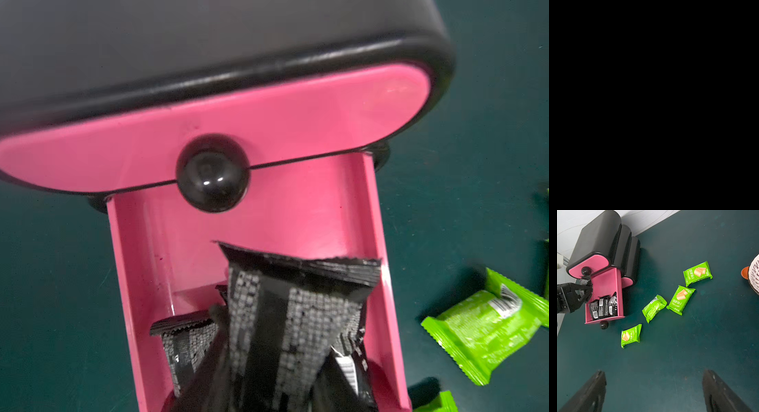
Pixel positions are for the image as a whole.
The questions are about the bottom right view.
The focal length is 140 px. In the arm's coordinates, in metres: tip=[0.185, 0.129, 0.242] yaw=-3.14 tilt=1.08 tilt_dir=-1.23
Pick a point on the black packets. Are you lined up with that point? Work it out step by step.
Black packets: at (602, 308)
Spot straight below the gripper: (714, 385)
Gap right in the picture ≈ -0.314 m
Gap up in the picture ≈ 0.220 m
Picture right, in the arm's axes = (cos(yaw), sin(yaw)) = (cos(-3.14), sin(-3.14)) = (-1.000, -0.002)
Picture up, in the arm's axes = (-sin(yaw), cos(yaw)) = (0.002, -1.000)
Move = gap right × picture right + gap up × picture up = -0.314 × (-1.000, -0.002) + 0.220 × (0.002, -1.000) = (0.314, -0.219) m
Goal = tip + move = (0.185, 0.129) + (0.314, -0.219) = (0.499, -0.090) m
Length of the move = √(0.314² + (-0.219)²) = 0.383 m
Lined up (within 0.02 m)? 0.383 ≥ 0.02, so no
